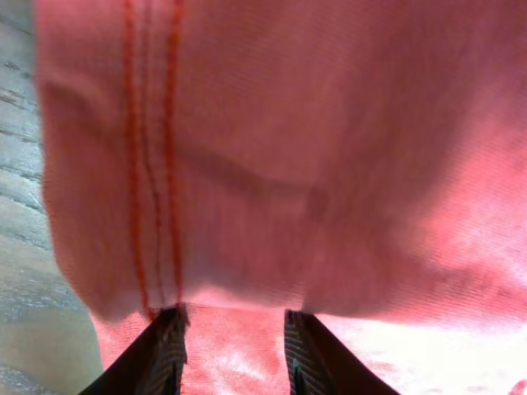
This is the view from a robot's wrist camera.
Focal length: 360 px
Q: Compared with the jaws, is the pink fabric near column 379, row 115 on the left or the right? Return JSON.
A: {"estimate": "right"}
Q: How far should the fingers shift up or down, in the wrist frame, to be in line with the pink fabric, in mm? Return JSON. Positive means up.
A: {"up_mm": 56}
